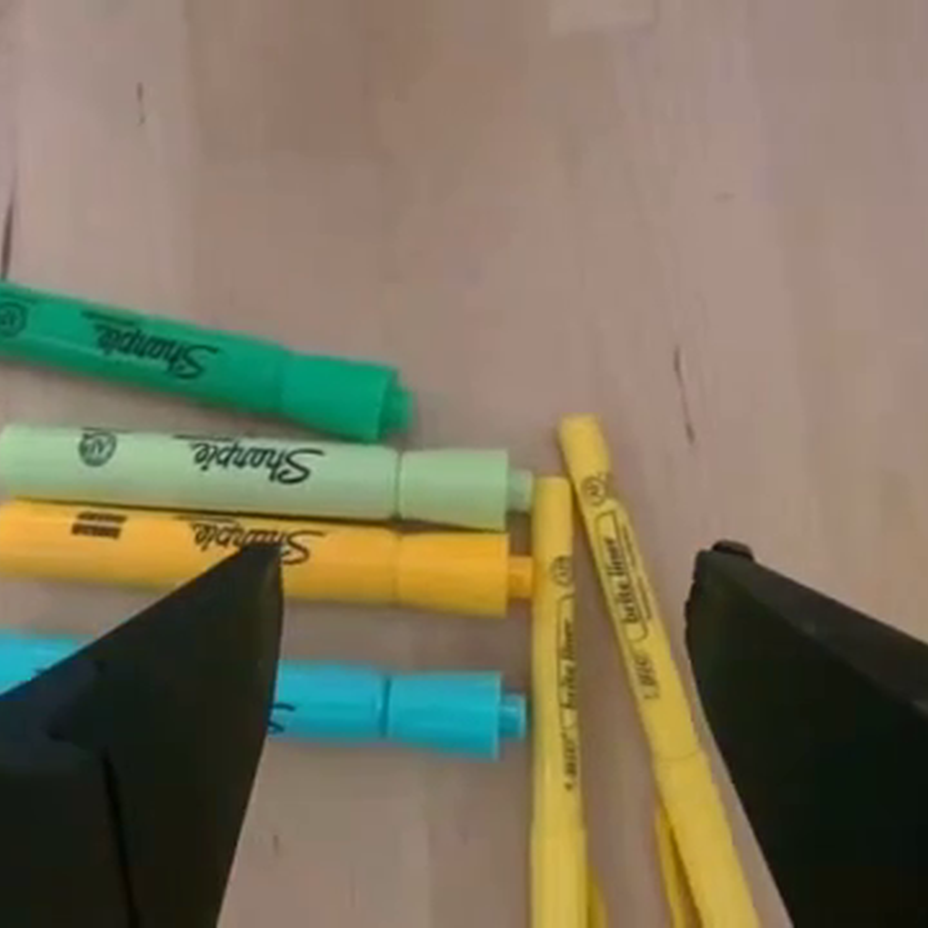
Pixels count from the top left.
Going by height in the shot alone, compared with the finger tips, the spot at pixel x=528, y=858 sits lower.
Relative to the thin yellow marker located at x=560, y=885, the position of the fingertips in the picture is higher.
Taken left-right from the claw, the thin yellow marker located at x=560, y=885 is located 0.023 m right.
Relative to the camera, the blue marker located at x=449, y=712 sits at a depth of 0.171 m.
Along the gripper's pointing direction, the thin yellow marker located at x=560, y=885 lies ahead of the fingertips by 0.031 m.
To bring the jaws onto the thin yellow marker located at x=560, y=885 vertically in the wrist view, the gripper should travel 0.084 m down.
